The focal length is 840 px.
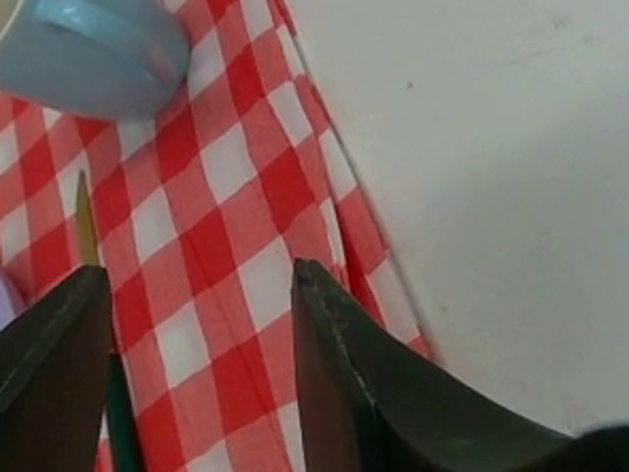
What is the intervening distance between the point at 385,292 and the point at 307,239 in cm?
4.4

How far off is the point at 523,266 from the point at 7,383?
21.0cm

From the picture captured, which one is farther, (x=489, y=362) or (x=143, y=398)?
(x=143, y=398)

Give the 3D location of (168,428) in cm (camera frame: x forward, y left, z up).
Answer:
(35.8, 6.2, -8.1)

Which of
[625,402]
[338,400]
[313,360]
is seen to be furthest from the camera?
[625,402]

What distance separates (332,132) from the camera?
0.335 meters

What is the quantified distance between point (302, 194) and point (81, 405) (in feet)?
0.728

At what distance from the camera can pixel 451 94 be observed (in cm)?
30.8

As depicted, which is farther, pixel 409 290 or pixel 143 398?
pixel 143 398

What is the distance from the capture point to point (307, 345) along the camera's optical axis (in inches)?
4.65

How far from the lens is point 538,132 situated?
28.2 centimetres

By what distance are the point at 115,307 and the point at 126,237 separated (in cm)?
3.5

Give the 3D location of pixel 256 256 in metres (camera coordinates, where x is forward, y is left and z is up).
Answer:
(0.348, 0.025, -0.008)

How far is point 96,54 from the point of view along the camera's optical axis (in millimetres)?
360

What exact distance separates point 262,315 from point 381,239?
62mm

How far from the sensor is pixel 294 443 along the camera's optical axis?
311mm

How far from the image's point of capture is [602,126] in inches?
10.58

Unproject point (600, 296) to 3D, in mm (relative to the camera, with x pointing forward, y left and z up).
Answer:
(258, -83, -17)

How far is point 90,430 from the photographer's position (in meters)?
0.125

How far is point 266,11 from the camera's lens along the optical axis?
377mm

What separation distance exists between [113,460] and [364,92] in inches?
7.62

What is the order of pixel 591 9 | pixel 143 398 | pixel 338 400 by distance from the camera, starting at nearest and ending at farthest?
1. pixel 338 400
2. pixel 591 9
3. pixel 143 398
